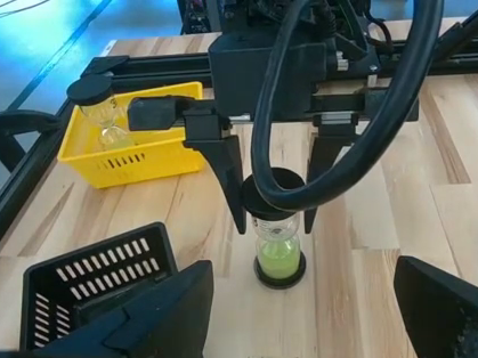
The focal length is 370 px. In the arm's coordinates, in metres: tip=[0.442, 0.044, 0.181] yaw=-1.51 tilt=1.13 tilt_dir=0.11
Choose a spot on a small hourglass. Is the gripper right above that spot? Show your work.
Small hourglass: pixel (278, 258)
Where the gripper would land: below the image
Gap right in the image ≈ -0.023 m
Gap up in the image ≈ 0.115 m
Image right, in the arm's axes = (cos(yaw), sin(yaw)) = (cos(-1.51), sin(-1.51)) = (0.061, -0.998)
Image up, in the arm's axes = (-sin(yaw), cos(yaw)) = (0.998, 0.061)
Move = gap right · image right + gap up · image up = -0.023 · (0.061, -0.998) + 0.115 · (0.998, 0.061) = (0.113, 0.030) m
Target = tip + move = (0.442, 0.044) + (0.113, 0.030) = (0.555, 0.074) m
Distance to move = √(0.113² + 0.030²) = 0.117 m
Lined up (within 0.02 m)? 0.117 ≥ 0.02, so no
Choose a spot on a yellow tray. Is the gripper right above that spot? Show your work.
Yellow tray: pixel (156, 159)
Where the gripper would land: below the image
Gap right in the image ≈ -0.155 m
Gap up in the image ≈ 0.254 m
Image right, in the arm's axes = (cos(yaw), sin(yaw)) = (cos(-1.51), sin(-1.51)) = (0.061, -0.998)
Image up, in the arm's axes = (-sin(yaw), cos(yaw)) = (0.998, 0.061)
Move = gap right · image right + gap up · image up = -0.155 · (0.061, -0.998) + 0.254 · (0.998, 0.061) = (0.244, 0.170) m
Target = tip + move = (0.442, 0.044) + (0.244, 0.170) = (0.686, 0.214) m
Distance to move = √(0.244² + 0.170²) = 0.297 m
Lined up (within 0.02 m)? 0.297 ≥ 0.02, so no
